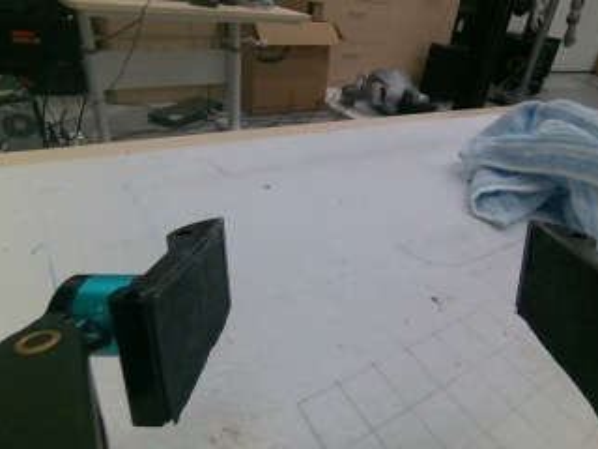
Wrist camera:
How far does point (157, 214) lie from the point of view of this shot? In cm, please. Around 27.3 centimeters.
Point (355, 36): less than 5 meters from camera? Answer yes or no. Yes.
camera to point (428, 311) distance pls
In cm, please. Around 21.1 centimeters.
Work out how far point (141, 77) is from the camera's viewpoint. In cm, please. Around 172.9 centimeters.
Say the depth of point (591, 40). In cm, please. Around 388.4 centimeters.
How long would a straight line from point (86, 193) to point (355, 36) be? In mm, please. Around 2804 millimeters.
